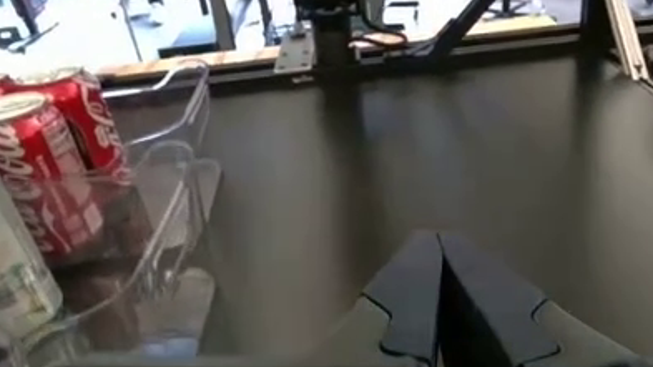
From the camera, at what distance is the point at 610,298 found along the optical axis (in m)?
0.348

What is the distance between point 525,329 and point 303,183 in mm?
480

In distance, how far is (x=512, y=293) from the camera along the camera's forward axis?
0.074m

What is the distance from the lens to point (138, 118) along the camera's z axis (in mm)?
722

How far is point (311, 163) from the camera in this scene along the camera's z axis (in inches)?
22.52

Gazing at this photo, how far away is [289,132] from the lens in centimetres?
64.7

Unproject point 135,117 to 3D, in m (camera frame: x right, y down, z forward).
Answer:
(-0.245, -0.087, 0.726)

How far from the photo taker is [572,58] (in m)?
0.720

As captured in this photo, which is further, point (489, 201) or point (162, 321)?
point (489, 201)

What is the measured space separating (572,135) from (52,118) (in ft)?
1.586

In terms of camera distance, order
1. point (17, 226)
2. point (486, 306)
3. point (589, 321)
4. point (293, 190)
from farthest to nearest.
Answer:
point (293, 190) → point (17, 226) → point (589, 321) → point (486, 306)

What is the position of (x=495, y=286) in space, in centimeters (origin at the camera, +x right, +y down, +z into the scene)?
(2.5, 1.5, 7.7)

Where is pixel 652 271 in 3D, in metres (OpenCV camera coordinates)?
(0.233, 0.063, 0.362)

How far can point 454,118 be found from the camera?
0.615 meters

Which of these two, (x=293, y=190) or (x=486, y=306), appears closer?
(x=486, y=306)

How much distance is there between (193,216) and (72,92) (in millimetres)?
149

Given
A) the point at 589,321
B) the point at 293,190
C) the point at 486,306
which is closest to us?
the point at 486,306

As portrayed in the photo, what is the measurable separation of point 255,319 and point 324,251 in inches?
3.27

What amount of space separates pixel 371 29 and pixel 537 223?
0.431 meters

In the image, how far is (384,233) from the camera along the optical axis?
45.3 cm

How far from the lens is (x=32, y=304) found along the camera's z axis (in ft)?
1.280

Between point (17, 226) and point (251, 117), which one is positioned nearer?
point (17, 226)

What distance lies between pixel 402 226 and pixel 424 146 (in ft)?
0.457
